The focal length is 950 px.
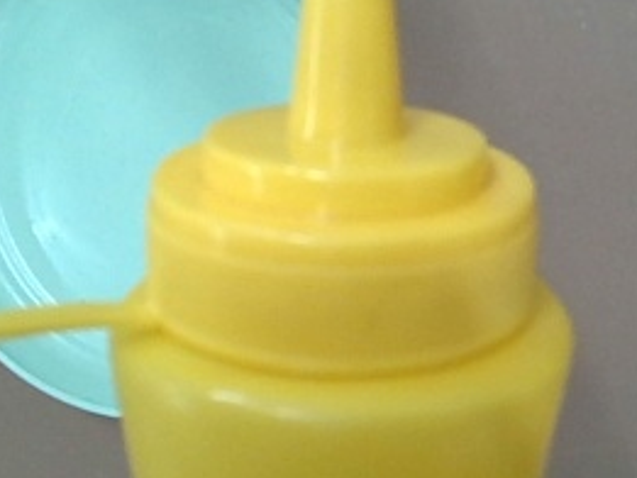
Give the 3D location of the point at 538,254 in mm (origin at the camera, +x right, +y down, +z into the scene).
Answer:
(79, 6, 333)

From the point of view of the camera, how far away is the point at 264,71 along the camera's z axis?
1.179 feet

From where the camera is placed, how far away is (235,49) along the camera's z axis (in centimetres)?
36.3

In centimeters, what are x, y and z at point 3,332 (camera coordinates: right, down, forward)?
(-12.3, 3.7, 38.8)

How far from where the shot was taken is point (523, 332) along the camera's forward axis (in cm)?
30.4

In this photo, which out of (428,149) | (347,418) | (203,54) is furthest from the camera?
(203,54)

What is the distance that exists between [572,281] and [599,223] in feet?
0.076

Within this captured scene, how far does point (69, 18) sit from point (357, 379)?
33.7 centimetres

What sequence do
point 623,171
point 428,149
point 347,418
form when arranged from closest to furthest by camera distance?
point 347,418 < point 428,149 < point 623,171

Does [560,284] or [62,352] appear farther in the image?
[62,352]

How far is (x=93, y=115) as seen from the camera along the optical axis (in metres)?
0.387

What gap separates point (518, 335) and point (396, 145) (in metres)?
0.226

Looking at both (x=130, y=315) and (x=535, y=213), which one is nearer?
(x=130, y=315)

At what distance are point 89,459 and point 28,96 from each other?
15.3 centimetres

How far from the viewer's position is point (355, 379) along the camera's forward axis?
0.077 m

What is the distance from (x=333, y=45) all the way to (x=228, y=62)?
28.8 cm

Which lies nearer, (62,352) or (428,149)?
(428,149)

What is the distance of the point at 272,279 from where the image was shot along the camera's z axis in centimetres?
7.7

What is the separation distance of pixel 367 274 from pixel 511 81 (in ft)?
0.896

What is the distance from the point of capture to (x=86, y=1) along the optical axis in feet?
1.245

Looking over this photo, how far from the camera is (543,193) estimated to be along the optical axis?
0.334m

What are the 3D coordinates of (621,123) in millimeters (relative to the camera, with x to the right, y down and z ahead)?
(106, -41, 322)

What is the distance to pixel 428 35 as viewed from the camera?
0.344 m
